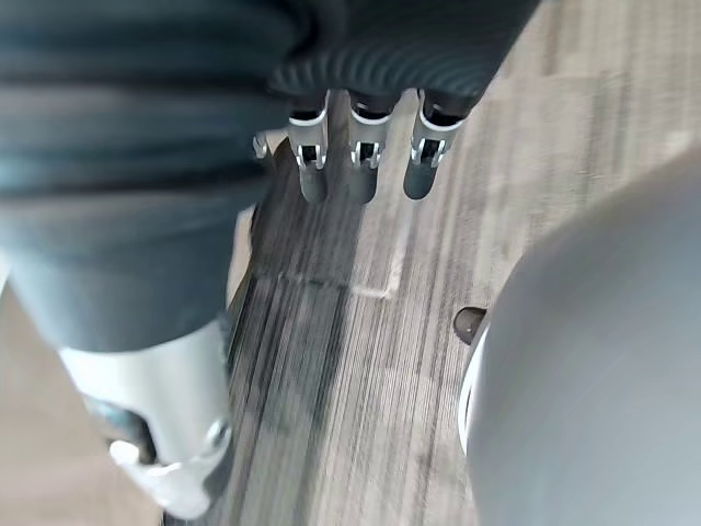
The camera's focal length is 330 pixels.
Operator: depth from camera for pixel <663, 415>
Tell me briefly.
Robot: It's roughly 9.6 cm from the lens.
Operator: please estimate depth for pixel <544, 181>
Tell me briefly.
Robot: 51.1 cm.
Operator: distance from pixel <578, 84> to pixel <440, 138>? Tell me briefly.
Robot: 56.9 cm
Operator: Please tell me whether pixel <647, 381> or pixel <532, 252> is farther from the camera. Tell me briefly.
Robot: It's pixel <532, 252>.
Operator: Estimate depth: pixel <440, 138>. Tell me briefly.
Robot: Its depth is about 14.9 cm.
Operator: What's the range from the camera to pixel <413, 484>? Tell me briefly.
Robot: It's about 48.2 cm away.
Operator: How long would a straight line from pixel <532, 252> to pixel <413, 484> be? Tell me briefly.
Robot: Around 44.1 cm.
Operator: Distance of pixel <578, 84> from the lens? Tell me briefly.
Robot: Its depth is about 53.1 cm.
